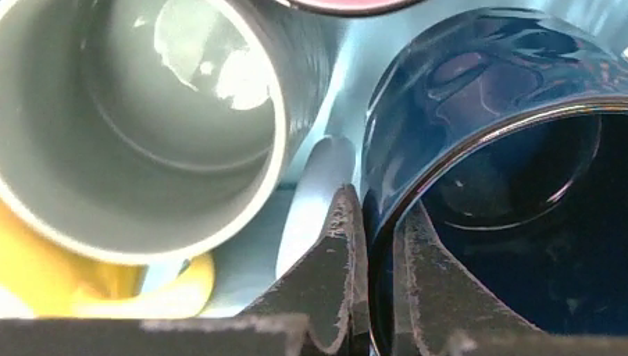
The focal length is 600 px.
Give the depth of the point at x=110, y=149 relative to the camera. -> Approximately 247 mm
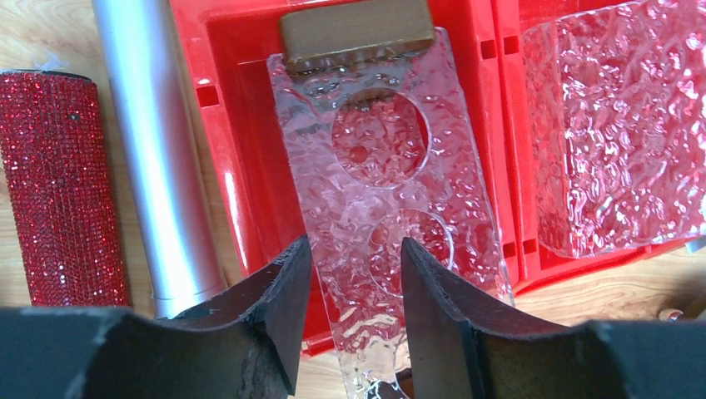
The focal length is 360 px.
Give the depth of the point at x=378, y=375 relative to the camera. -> Approximately 137 mm
